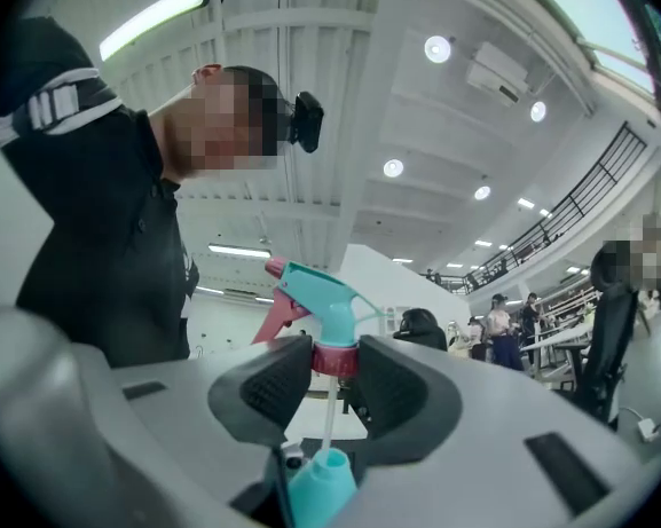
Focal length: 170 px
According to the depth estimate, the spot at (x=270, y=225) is 2.7 m from the camera.
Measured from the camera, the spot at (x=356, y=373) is 0.1 m away.
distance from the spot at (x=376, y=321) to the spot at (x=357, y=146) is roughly 3.5 m
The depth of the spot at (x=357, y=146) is 1.3 m.
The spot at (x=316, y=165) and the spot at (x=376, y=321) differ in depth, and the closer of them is the spot at (x=316, y=165).
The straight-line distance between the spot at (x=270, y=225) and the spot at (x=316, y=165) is 1.3 m.
